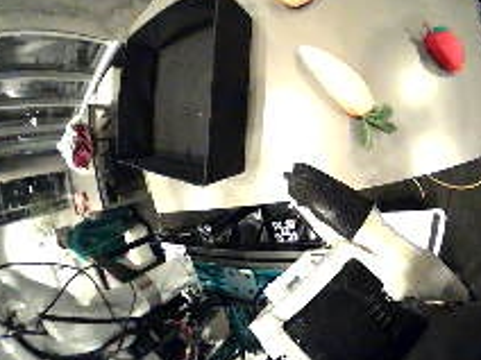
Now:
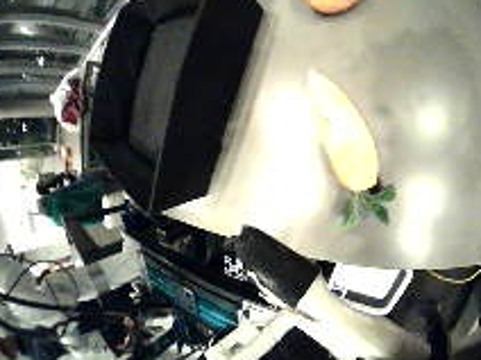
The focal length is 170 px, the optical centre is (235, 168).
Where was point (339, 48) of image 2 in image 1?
[314, 28]
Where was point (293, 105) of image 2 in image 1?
[295, 76]
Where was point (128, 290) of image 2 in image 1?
[179, 303]
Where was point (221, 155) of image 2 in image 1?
[248, 132]
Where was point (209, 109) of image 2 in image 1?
[234, 92]
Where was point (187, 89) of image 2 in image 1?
[219, 75]
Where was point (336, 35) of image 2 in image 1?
[309, 20]
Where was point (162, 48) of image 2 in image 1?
[171, 67]
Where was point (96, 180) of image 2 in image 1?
[116, 219]
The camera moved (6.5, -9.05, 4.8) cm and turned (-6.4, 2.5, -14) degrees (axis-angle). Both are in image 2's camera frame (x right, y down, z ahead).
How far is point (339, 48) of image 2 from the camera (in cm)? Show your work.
Match in image 1: (314, 28)
Lens distortion: too large to triangulate
Depth ≈ 19.7 cm
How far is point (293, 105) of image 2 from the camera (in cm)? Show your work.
Match in image 1: (295, 76)
Lens distortion: too large to triangulate
Depth ≈ 24.7 cm
